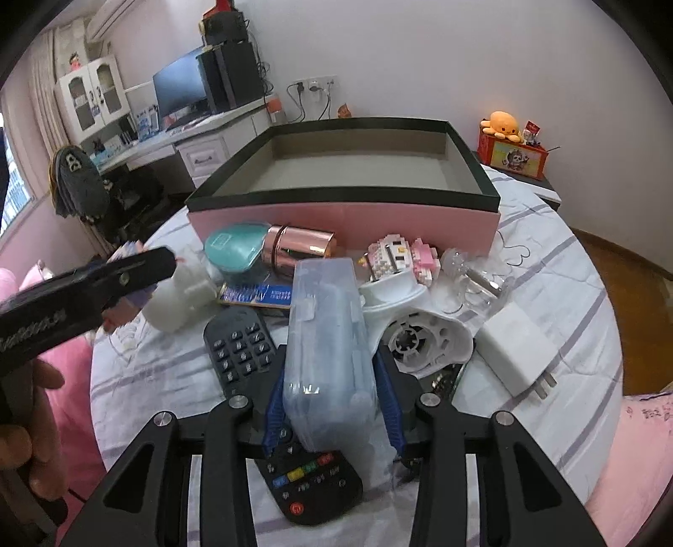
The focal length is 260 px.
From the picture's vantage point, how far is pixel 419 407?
7.1 centimetres

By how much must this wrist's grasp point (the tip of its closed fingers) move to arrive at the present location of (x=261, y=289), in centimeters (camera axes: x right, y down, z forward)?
(-5.4, -3.5, 6.2)

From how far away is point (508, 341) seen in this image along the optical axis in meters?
0.13

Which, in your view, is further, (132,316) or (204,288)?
(204,288)

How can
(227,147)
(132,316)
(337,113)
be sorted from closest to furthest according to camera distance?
1. (132,316)
2. (227,147)
3. (337,113)

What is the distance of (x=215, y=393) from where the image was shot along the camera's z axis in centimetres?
15.1

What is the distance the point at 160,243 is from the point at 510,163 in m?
1.32

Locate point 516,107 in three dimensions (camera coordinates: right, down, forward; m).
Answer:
(0.928, -0.910, 0.804)

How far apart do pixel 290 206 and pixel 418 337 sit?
13.9 centimetres

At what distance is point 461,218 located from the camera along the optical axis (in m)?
0.17

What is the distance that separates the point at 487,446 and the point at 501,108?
1.47 meters

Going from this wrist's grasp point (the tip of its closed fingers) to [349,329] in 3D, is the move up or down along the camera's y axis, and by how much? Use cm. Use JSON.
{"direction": "up", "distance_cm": 2.0}

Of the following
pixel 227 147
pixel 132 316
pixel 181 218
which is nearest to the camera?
pixel 132 316

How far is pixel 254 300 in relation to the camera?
18.5 centimetres

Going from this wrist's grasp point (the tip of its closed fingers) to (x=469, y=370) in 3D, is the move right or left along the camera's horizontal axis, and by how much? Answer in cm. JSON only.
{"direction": "right", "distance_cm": 8.4}

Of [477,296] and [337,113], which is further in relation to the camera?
[337,113]

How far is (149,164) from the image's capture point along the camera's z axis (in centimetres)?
147.4

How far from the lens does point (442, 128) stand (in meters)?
0.31

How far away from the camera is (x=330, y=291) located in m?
0.12

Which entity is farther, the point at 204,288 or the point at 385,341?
the point at 204,288

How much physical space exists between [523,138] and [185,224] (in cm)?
138.6

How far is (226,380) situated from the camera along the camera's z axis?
14.3 cm

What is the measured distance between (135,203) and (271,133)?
1669 mm

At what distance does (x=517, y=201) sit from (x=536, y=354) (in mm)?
219

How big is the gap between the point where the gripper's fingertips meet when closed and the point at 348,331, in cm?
3.3

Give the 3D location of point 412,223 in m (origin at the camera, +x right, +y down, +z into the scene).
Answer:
(0.062, -0.050, 0.188)

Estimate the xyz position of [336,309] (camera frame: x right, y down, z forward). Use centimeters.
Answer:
(0.2, 0.9, 11.1)
